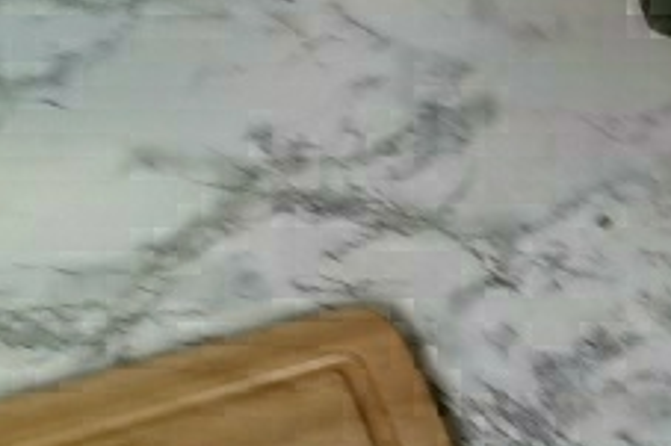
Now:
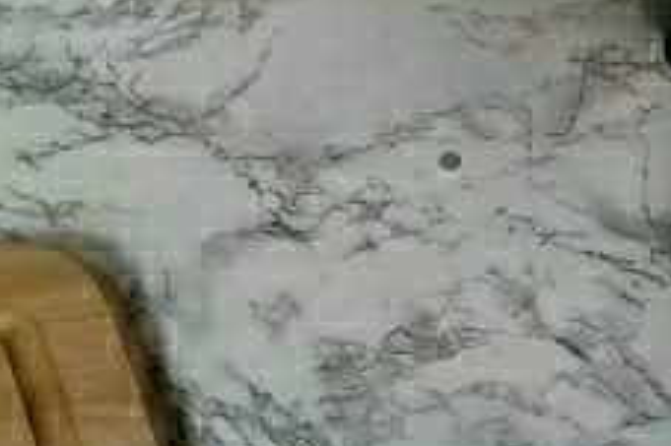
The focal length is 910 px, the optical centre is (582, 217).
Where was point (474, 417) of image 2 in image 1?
[642, 395]
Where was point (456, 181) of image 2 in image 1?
[610, 235]
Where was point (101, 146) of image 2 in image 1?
[378, 242]
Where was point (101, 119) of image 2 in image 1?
[375, 224]
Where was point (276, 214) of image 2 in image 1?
[493, 272]
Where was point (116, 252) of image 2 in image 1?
[396, 309]
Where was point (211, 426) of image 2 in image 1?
[468, 416]
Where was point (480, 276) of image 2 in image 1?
[635, 298]
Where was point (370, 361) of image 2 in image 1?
[568, 364]
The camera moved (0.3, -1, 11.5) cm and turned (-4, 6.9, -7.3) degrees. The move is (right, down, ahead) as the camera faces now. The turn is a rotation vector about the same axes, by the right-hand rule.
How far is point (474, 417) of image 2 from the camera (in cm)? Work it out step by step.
Match in image 1: (642, 395)
Lens distortion: small
With the camera's turn undone = (642, 395) rotated by (4, -6.9, 7.3) degrees = (514, 329)
Disparity in y = 329 − 417 = -88 px
Pixels from centre = 329 − 217 = 112 px
Depth = (focal length × move down − pixels from centre × move ahead) / disparity = (910 × (-1) − 112 × 11.5) / (-88) = (-910 − 1288) / (-88) = -2198 / (-88) = 25.0 cm
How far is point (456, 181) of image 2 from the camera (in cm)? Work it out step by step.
Match in image 1: (610, 235)
Lens distortion: small
With the camera's turn undone = (610, 235) rotated by (4, -6.9, 7.3) degrees = (502, 168)
Disparity in x = 502 − 456 = 46 px
Pixels from centre = 502 − 582 = -80 px
Depth = (focal length × move right − pixels from centre × move ahead) / disparity = (910 × 0.3 − (-80) × 11.5) / 46 = (273 − (-920)) / 46 = 1193 / 46 = 25.9 cm
